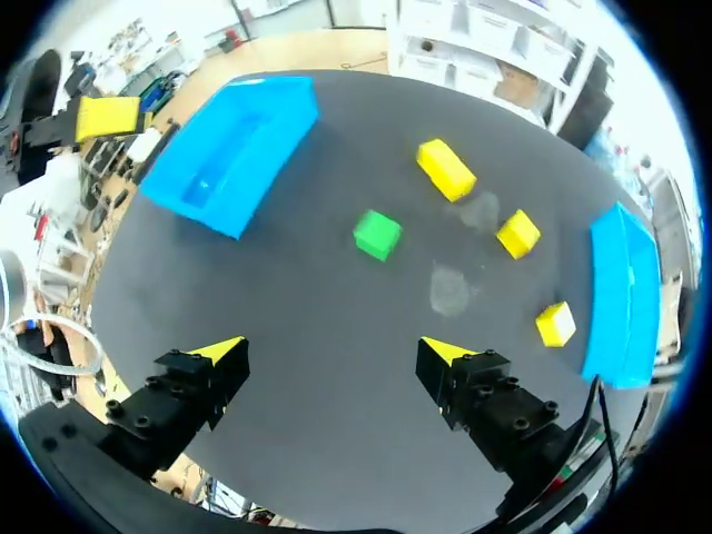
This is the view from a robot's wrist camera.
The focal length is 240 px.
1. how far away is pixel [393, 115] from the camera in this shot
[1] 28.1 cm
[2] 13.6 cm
[1] 28.1 cm
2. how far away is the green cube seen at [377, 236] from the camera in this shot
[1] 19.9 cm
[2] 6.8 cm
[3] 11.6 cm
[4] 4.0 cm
[1] 19.9 cm
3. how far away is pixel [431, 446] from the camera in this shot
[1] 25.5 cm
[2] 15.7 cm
[2] 15.7 cm
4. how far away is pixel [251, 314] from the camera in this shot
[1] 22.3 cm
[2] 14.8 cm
[1] 22.3 cm
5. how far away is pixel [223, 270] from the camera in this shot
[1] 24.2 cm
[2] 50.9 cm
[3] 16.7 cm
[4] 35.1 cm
[1] 24.2 cm
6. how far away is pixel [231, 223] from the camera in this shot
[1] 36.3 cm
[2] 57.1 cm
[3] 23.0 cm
[3] 23.0 cm
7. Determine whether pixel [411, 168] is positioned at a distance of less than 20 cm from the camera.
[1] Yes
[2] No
[2] No
